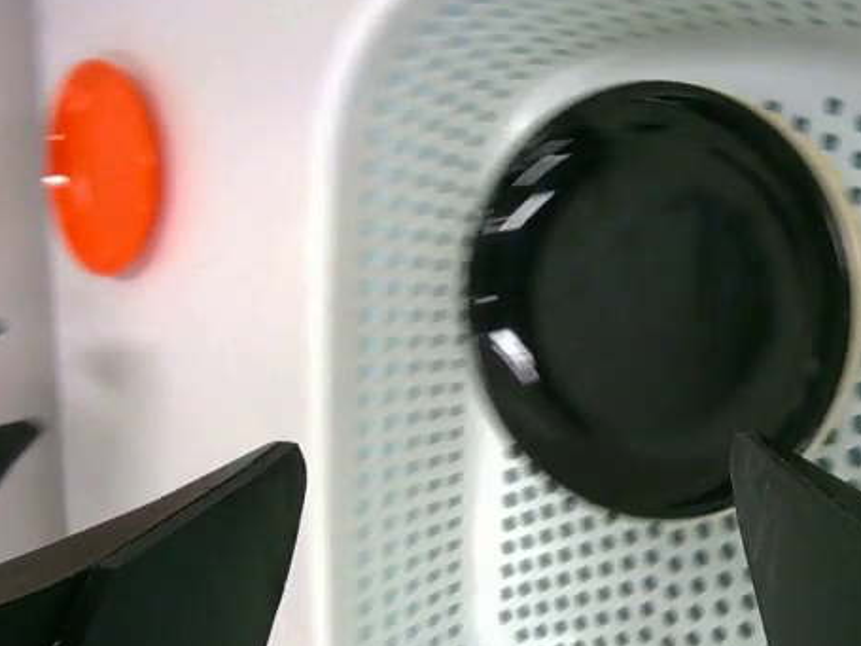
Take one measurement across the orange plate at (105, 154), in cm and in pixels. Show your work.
True size ≈ 14.7 cm
Edge pixels: (96, 272), (112, 65)
Apparent size = √((112 - 96)² + (272 - 65)²) = 208 px
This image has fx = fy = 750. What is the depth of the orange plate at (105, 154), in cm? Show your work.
Distance = focal length × true size / apparent size = 750 × 14.7 / 208 = 53.0 cm
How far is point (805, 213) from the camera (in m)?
0.218
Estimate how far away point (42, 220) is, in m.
0.654
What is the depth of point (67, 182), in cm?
56.2
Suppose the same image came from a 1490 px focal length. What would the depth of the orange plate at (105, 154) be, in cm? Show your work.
Distance = focal length × true size / apparent size = 1490 × 14.7 / 208 = 105.3 cm
